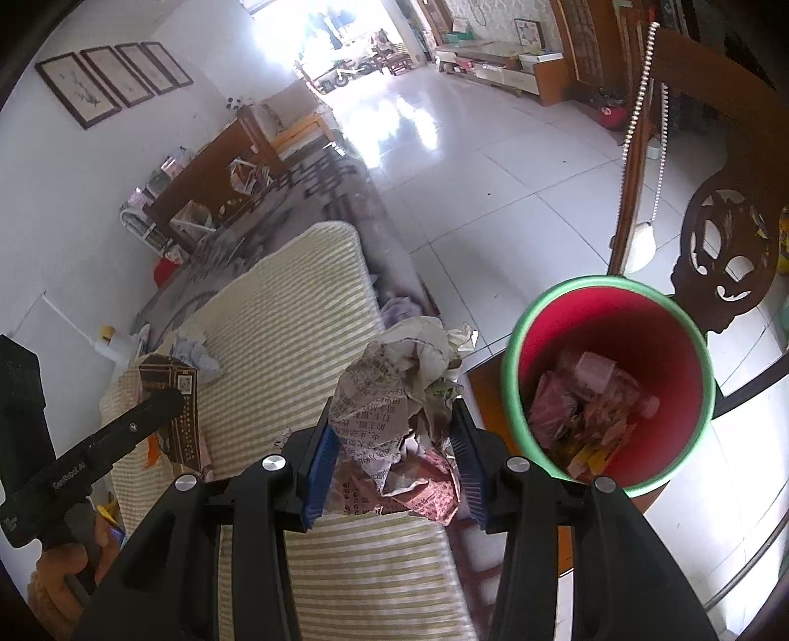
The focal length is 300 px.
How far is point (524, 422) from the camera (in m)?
0.256
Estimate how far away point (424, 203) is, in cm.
153.7
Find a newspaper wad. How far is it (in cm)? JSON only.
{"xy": [390, 412], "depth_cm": 9.6}
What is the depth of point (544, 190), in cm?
124.2
